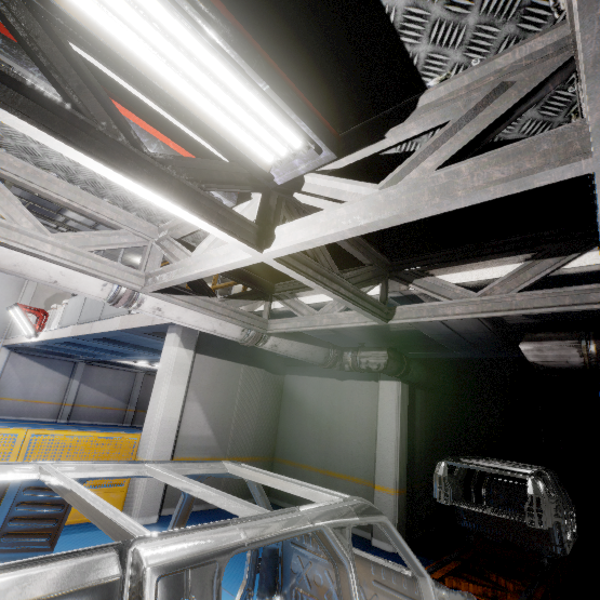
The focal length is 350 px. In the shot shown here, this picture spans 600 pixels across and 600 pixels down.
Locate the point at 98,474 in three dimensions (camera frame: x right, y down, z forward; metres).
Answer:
(-1.24, 1.07, 2.15)

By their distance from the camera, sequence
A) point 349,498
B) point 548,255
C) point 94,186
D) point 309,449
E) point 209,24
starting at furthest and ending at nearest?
point 309,449
point 94,186
point 548,255
point 349,498
point 209,24

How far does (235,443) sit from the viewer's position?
28.3 ft

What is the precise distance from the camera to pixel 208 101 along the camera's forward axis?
1906 mm

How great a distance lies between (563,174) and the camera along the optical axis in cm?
147

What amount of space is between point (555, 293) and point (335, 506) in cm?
259

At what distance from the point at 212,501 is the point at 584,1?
2.43 m

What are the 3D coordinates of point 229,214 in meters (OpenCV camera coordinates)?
(-0.49, -0.60, 2.41)

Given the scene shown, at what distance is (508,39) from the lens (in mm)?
1726

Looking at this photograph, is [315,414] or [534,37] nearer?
[534,37]

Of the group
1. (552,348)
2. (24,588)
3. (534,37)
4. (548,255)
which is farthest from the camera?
(552,348)

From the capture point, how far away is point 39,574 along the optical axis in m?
0.90

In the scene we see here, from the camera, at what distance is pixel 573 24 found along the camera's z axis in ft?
4.77

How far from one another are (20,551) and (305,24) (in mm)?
3373

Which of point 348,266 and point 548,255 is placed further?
point 348,266

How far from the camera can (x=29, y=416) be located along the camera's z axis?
20101mm

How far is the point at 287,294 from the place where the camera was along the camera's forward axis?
17.2 ft

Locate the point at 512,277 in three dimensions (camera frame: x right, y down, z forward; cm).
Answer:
(202, -22, 330)

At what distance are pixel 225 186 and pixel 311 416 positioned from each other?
7.83m

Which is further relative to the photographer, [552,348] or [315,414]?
[315,414]

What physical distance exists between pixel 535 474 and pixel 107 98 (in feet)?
25.2

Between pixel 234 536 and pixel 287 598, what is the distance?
9.27 feet

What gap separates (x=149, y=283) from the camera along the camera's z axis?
3.86 m
